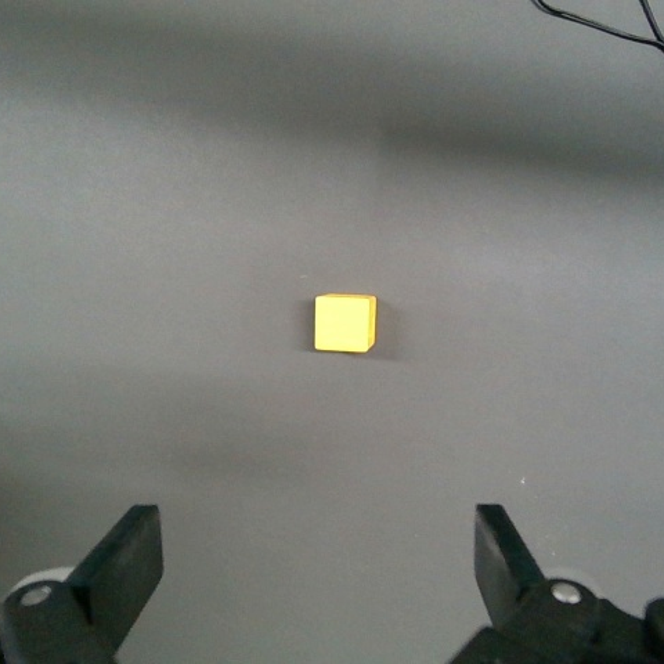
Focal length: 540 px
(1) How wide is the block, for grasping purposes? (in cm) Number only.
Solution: 5.6
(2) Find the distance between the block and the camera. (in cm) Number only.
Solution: 49.1
